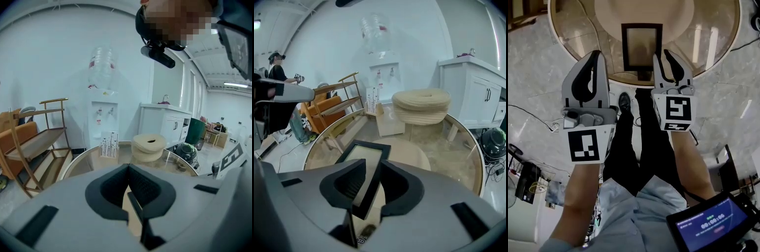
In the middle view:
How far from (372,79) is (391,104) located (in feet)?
0.946

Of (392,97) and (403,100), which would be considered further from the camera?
(392,97)

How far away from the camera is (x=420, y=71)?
72.1 centimetres

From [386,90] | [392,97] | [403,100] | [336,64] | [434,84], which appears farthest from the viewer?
[336,64]

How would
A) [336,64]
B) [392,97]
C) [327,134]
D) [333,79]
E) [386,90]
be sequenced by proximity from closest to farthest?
[392,97], [327,134], [386,90], [336,64], [333,79]

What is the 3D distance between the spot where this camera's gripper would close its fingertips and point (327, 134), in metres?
0.325

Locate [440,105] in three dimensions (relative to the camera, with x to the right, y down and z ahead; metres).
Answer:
(0.181, -0.058, 0.186)

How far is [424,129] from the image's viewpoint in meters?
0.874

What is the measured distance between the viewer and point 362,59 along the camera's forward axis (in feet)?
2.577

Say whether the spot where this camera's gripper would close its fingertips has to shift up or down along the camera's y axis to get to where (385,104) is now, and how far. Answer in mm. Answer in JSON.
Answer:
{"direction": "up", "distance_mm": 199}

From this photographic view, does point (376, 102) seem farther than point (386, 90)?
No

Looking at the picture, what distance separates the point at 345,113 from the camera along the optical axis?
4.308ft

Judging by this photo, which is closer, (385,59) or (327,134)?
(327,134)

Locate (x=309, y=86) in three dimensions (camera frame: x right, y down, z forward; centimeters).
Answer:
(-168.5, -96.2, 121.5)

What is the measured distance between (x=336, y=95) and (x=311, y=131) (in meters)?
0.802

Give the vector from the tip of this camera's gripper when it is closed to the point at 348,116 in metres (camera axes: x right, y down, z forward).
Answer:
(-0.180, -0.108, 0.327)

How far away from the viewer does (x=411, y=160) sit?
15.73 inches

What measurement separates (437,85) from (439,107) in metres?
0.903

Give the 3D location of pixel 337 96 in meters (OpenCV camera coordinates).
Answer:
(-0.755, -0.534, 1.147)

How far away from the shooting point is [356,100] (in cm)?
90.4

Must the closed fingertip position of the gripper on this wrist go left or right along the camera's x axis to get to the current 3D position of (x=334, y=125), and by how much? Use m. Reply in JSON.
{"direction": "left", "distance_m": 0.230}

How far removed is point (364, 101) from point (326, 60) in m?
1.064

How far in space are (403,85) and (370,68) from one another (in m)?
0.305

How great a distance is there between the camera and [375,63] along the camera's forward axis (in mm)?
477

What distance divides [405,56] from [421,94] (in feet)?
2.698

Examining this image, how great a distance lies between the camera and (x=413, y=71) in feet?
2.444

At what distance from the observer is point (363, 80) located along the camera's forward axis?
95.7cm
